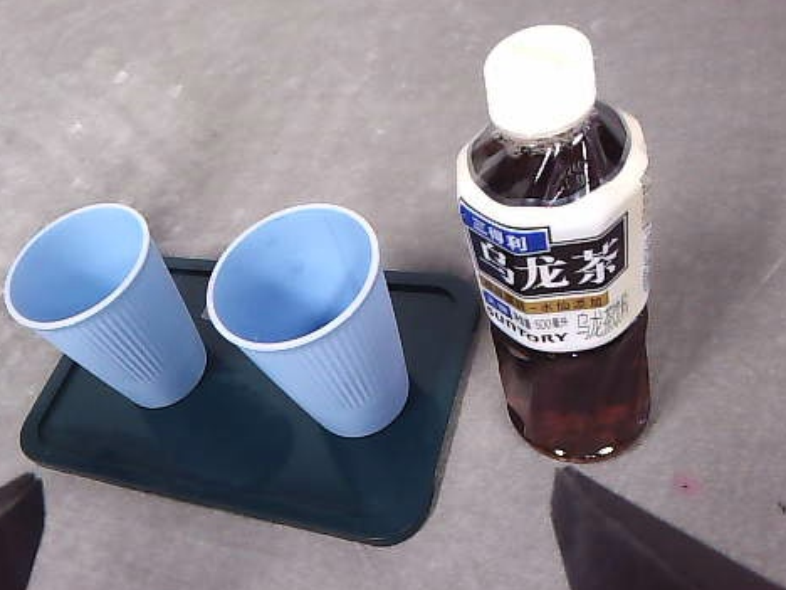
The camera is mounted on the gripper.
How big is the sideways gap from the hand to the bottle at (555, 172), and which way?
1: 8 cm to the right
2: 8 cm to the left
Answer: 1
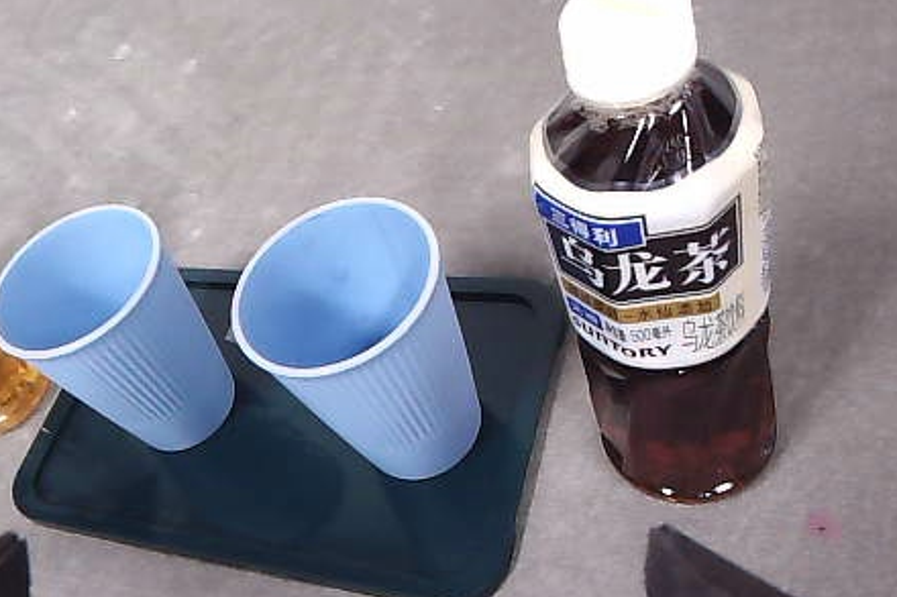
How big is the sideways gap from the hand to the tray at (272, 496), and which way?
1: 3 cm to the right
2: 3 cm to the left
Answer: 2
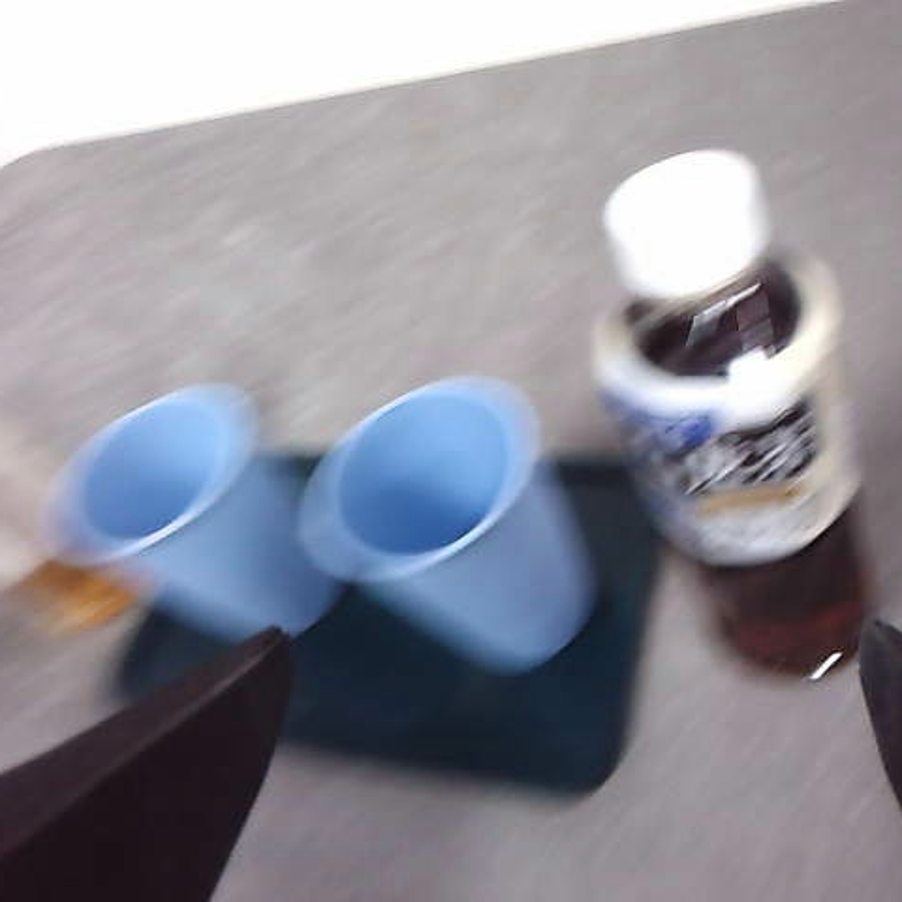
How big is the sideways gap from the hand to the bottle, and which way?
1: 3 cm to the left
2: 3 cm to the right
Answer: 2
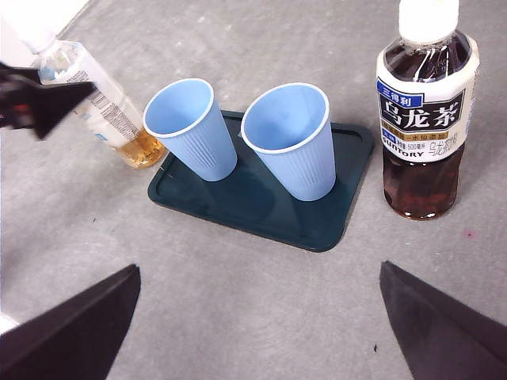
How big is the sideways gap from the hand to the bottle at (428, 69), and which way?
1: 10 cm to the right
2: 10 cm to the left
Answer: 1
